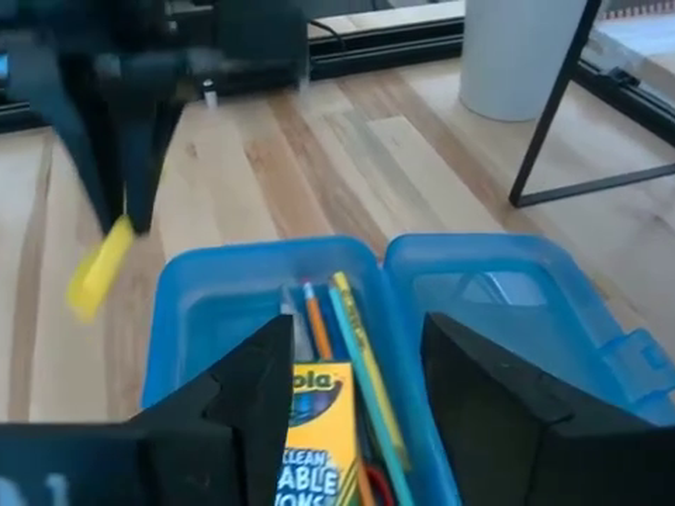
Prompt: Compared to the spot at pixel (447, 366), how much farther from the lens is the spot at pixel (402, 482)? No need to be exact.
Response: 137 mm

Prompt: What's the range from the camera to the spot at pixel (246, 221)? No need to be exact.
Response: 372 mm

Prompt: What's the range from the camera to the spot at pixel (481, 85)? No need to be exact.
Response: 475 mm

